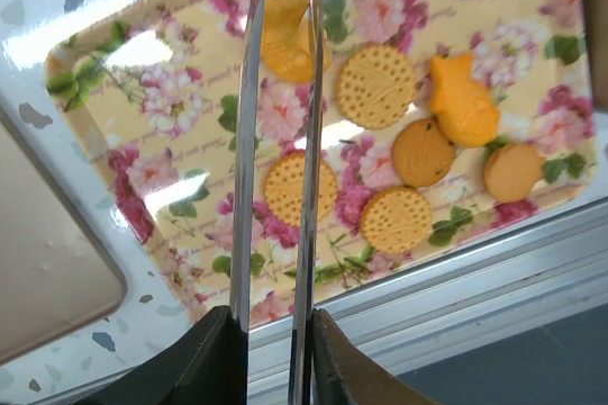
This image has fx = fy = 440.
(1) Along the viewing direction, how far away is the orange fish-shaped cookie at x=462, y=105? Report lengths in centimetres. Reply in plain English.
Solution: Relative to the camera, the orange fish-shaped cookie at x=462, y=105 sits at a depth of 25.6 centimetres.
(2) What's the minimum gripper opening that fits around the orange fish-shaped cookie at x=462, y=105? Report lengths in centimetres. Reply in plain English.
Solution: Edge to edge, the orange fish-shaped cookie at x=462, y=105 spans 3.6 centimetres.
(3) How far is the orange fish-shaped cookie at x=462, y=105 to the floral tray at x=143, y=82? Report lengths in centimetres. Reply in plain English.
Solution: As the crow flies, the orange fish-shaped cookie at x=462, y=105 to the floral tray at x=143, y=82 is 18.8 centimetres.
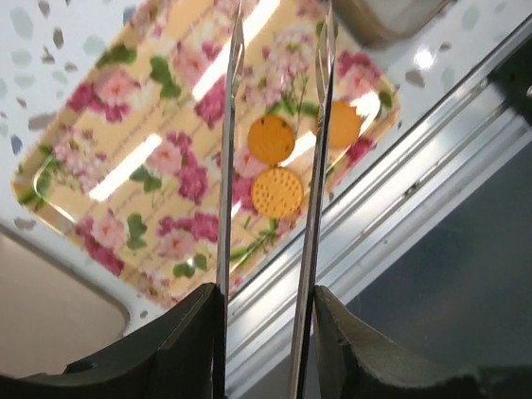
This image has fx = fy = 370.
(4) Along the viewing direction, how far away is the flowered tray? Report lengths in centimetres. Reply in plain English.
Solution: Relative to the camera, the flowered tray sits at a depth of 33.1 centimetres.
(5) What's the minimum gripper opening that fits around the golden-brown round cookie at x=276, y=191? Report lengths in centimetres. Reply in plain English.
Solution: Edge to edge, the golden-brown round cookie at x=276, y=191 spans 4.7 centimetres.
(6) How far is the golden-brown round cookie at x=276, y=191 to the flowered tray at x=121, y=174? Report lengths in centimetres. Reply in plain English.
Solution: As the crow flies, the golden-brown round cookie at x=276, y=191 to the flowered tray at x=121, y=174 is 14.1 centimetres.
